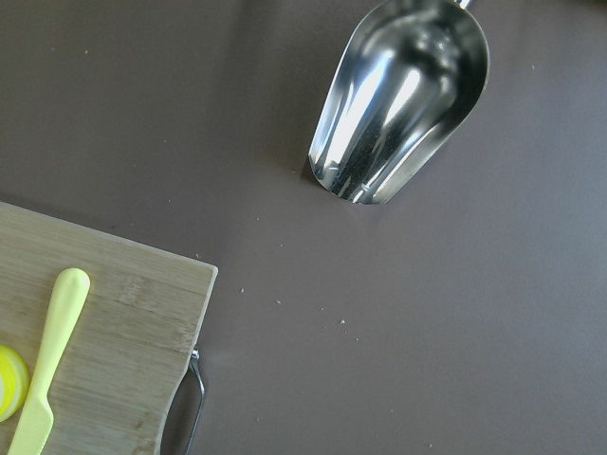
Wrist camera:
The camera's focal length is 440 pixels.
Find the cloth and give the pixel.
cloth not found
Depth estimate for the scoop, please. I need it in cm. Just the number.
31.2
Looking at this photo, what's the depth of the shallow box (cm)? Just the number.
not in this picture
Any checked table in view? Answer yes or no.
no
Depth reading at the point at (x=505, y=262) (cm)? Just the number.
34.5
